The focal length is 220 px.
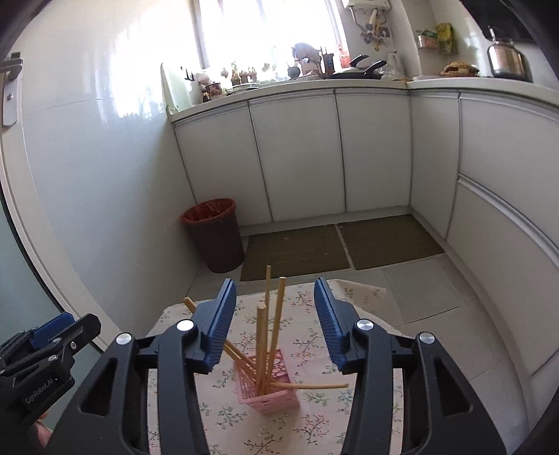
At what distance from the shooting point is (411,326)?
573mm

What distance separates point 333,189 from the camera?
1073mm

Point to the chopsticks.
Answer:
(261,347)

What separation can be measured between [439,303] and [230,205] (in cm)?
100.7

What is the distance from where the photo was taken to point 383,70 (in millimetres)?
960

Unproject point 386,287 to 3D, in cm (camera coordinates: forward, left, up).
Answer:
(75.1, -43.8, -22.1)

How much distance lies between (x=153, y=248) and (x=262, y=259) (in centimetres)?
52.9

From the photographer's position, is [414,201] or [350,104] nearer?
[350,104]

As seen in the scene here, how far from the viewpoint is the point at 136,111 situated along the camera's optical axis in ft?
2.05

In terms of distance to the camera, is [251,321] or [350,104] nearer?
[251,321]

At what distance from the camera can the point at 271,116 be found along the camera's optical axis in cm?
89.4

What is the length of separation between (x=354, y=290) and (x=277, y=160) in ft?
2.38

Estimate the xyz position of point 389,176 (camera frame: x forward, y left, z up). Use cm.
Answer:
(100.8, -60.6, 29.2)

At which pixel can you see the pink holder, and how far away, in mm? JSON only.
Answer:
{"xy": [269, 402], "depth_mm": 232}

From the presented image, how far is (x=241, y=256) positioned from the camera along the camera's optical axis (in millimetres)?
1059

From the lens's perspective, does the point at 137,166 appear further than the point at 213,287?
No

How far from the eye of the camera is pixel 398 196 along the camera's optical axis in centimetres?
106.4

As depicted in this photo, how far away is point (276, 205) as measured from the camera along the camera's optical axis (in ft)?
3.72

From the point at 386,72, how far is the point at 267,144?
924 millimetres
